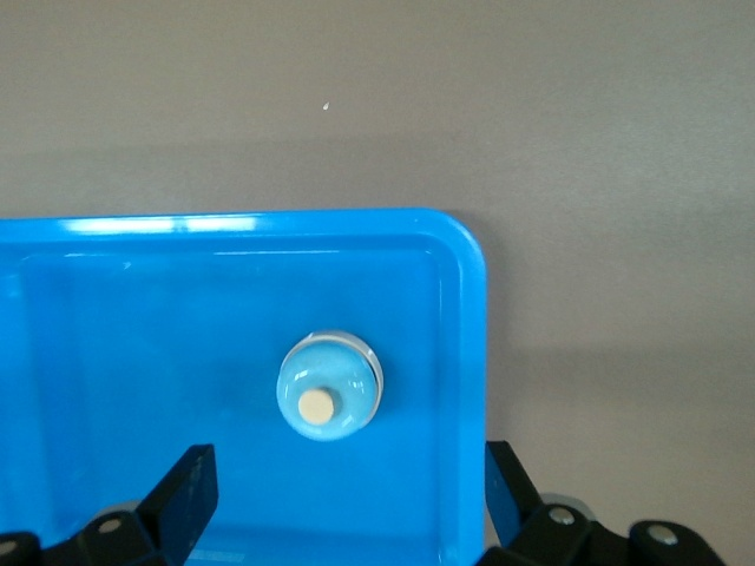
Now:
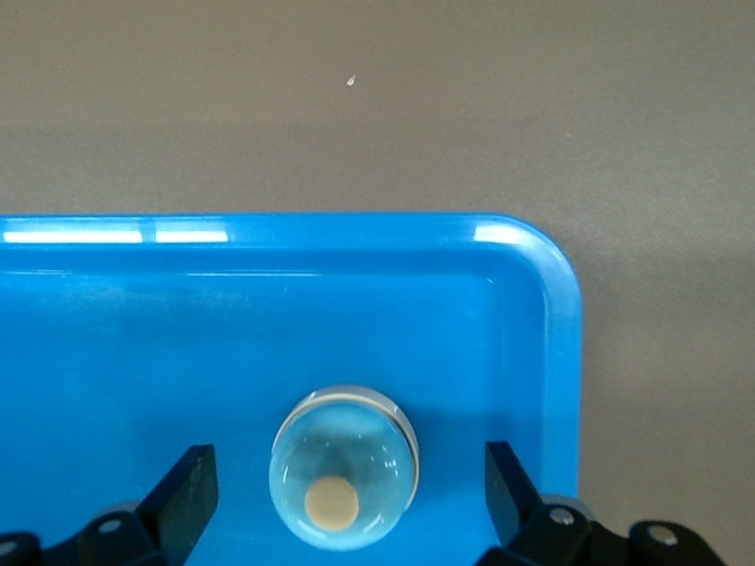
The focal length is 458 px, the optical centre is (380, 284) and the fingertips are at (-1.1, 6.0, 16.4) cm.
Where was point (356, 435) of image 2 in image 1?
[334, 363]
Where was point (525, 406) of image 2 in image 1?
[450, 347]
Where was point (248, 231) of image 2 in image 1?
[256, 224]
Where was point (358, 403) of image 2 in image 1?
[337, 343]
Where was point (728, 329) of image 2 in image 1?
[606, 285]
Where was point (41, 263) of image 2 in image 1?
[110, 248]
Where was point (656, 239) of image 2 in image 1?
[554, 220]
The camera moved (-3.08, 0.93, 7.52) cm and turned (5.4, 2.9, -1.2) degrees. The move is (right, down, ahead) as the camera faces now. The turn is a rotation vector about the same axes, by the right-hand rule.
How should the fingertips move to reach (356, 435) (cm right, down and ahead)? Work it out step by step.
Same point in image 1: (334, 363)
Lens distortion: small
With the camera's turn undone = (334, 363) rotated by (-5.4, -2.9, 1.2) degrees = (307, 408)
Disparity in x = 307 - 356 = -49 px
Pixels from centre = 307 - 380 = -73 px
Depth = (focal length * move right - pixels from centre * move ahead) / disparity = (458 * (-3.08) - (-73) * 7.52) / (-49) = (-1410.64 - (-548.96)) / (-49) = -861.68 / (-49) = 17.6 cm
Right of the camera = (x - centre x) * depth / focal length = (356 - 380) * 17.6 / 458 = -0.9 cm
Down from the camera = (y - centre y) * depth / focal length = (435 - 284) * 17.6 / 458 = 5.8 cm
Offset = (right, down, depth) - fingertips = (-0.9, 5.8, 17.6) - (-1.1, 6.0, 16.4) = (0.2, -0.2, 1.2) cm
Between the fingers? maybe
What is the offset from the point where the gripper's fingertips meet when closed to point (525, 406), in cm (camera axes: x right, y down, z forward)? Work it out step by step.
Same point in image 1: (450, 347)
Lens distortion: small
With the camera's turn undone = (450, 347) rotated by (-5.4, -2.9, 1.2) degrees = (426, 392)
Disparity in x = 426 - 525 = -99 px
Pixels from centre = 426 - 380 = 46 px
Depth = (focal length * move right - pixels from centre * move ahead) / disparity = (458 * (-3.08) - 46 * 7.52) / (-99) = (-1410.64 - 345.92) / (-99) = -1756.56 / (-99) = 17.7 cm
Right of the camera = (x - centre x) * depth / focal length = (525 - 380) * 17.7 / 458 = 5.6 cm
Down from the camera = (y - centre y) * depth / focal length = (406 - 284) * 17.7 / 458 = 4.7 cm
Offset = (right, down, depth) - fingertips = (5.6, 4.7, 17.7) - (-1.1, 6.0, 16.4) = (6.7, -1.3, 1.3) cm
Between the fingers? no
